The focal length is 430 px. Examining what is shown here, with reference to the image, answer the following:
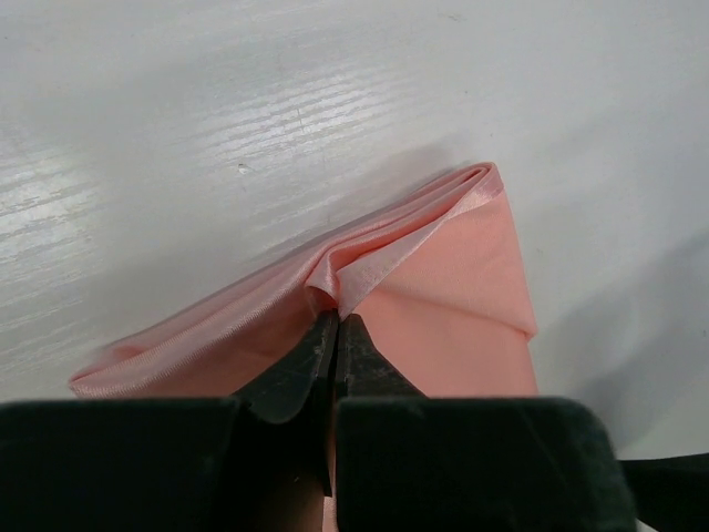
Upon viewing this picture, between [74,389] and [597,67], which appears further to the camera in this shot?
[597,67]

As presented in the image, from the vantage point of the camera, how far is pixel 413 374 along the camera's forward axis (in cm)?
18.0

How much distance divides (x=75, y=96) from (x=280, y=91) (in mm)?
57

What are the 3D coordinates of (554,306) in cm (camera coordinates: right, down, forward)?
(9.9, 1.7, 21.6)

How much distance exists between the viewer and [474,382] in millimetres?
197

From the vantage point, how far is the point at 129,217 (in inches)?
4.94

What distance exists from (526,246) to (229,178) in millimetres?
135

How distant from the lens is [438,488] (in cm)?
2.9

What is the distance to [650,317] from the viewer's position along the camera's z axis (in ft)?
0.845

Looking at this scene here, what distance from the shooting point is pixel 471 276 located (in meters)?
0.183

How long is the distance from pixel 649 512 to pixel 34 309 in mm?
292

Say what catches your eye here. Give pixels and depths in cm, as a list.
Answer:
- napkin (443, 278): 17.5 cm

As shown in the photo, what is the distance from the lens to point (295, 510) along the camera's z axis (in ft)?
0.212

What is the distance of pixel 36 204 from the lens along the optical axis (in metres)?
0.115

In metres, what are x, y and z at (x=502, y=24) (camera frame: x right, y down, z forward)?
(0.057, -0.097, 0.169)

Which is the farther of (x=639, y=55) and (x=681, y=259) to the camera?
(x=681, y=259)

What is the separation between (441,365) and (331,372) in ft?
0.336
